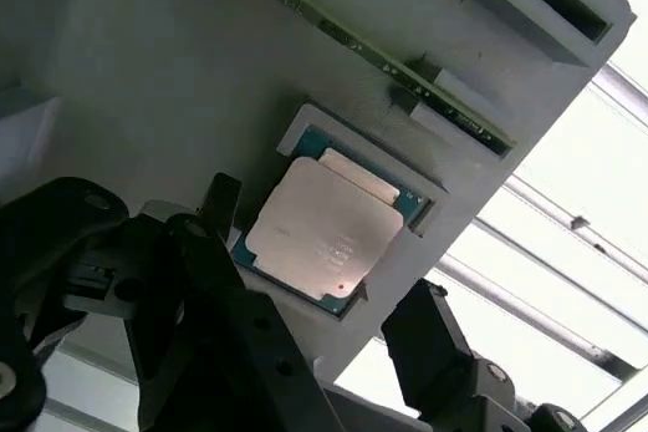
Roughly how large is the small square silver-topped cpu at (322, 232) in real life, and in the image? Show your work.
Actual span ≈ 4.4 cm
Endpoints: (290, 286), (356, 178)
Span in the image = √((356 - 290)² + (286 - 178)²) = 127 px
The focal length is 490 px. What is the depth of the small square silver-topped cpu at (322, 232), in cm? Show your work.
Distance = focal length · actual span / span in the image = 490 · 4.4 / 127 = 17.0 cm
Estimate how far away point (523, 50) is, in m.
0.15
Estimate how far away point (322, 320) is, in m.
0.20
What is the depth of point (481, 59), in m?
0.15
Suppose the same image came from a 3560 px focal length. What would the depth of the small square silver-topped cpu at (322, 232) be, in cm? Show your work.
Distance = focal length · actual span / span in the image = 3560 · 4.4 / 127 = 123.3 cm
